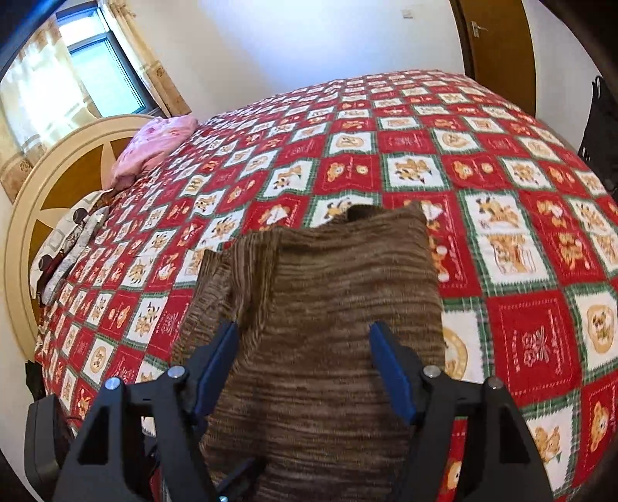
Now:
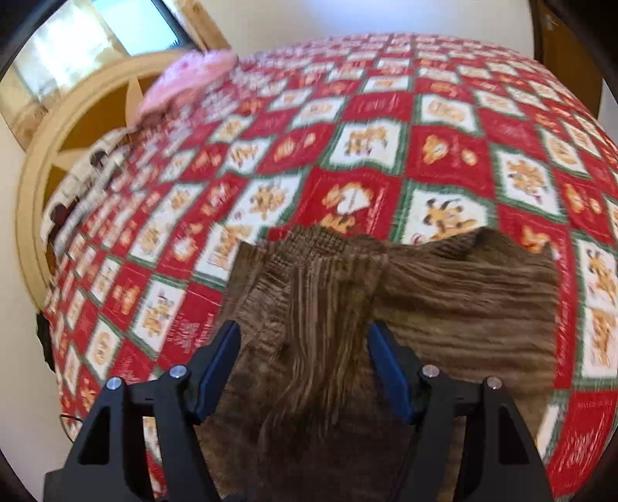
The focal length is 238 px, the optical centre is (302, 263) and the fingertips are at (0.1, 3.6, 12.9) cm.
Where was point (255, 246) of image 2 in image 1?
[214, 252]
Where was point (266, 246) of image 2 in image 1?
[222, 252]
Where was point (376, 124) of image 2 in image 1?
[295, 164]
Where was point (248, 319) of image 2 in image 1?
[211, 291]
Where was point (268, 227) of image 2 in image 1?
[223, 242]
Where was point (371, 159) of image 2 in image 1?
[289, 188]
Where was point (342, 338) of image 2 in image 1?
[262, 278]
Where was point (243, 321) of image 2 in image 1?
[208, 292]
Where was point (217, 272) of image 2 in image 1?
[191, 278]
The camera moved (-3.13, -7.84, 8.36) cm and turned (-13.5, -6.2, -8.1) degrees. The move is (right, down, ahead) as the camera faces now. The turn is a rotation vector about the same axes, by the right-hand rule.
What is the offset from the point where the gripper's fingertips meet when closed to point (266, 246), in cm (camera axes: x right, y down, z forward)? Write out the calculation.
In image 1: (222, 252)
Lens distortion: small
Without the rotation = (222, 252) rotated by (13.5, 6.2, 8.1) degrees = (253, 186)
Disparity in y = 186 - 246 = -60 px
Pixels from centre = 186 - 263 = -77 px
Depth = (focal length * move down - pixels from centre * move ahead) / disparity = (238 * (-7.84) - (-77) * 8.36) / (-60) = (-1865.92 - (-643.72)) / (-60) = -1222.2 / (-60) = 20.4 cm
Right of the camera = (x - centre x) * depth / focal length = (266 - 302) * 20.4 / 238 = -3.1 cm
Down from the camera = (y - centre y) * depth / focal length = (246 - 263) * 20.4 / 238 = -1.5 cm
From the fingertips = (right, down, depth) - fingertips = (-3.1, -1.5, 20.4) - (0.1, 3.6, 12.9) = (-3.2, -5.1, 7.5) cm
Between the fingers? no
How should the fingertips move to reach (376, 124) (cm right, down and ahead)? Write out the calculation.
In image 1: (295, 164)
Lens distortion: too large to triangulate
Depth ≈ 24.1 cm
Right of the camera ≈ 8.9 cm
Down from the camera ≈ -16.9 cm
From the fingertips = (right, down, depth) - fingertips = (8.9, -16.9, 24.1) - (0.1, 3.6, 12.9) = (8.8, -20.5, 11.2) cm
Between the fingers? no
